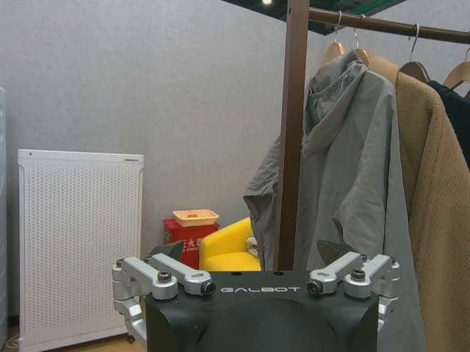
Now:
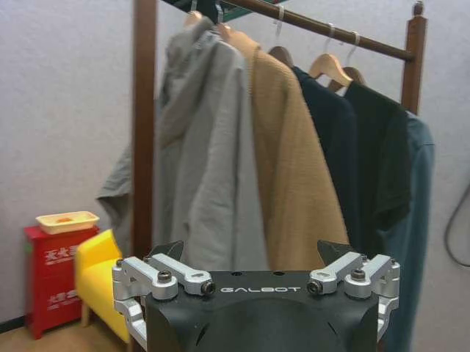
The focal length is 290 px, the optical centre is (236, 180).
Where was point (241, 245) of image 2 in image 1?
[390, 236]
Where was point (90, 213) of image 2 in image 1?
[212, 211]
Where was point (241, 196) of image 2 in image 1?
[391, 197]
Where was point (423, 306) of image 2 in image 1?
out of view
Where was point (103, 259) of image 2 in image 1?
[223, 251]
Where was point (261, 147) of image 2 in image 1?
[403, 158]
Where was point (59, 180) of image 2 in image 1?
[189, 182]
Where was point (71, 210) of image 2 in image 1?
[197, 207]
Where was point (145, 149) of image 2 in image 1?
[292, 158]
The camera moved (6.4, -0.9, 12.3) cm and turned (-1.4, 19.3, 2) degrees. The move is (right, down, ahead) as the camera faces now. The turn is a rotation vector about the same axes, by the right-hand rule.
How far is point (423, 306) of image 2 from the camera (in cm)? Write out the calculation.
In image 1: out of view, so can't triangulate
Estimated depth ~ 149.4 cm
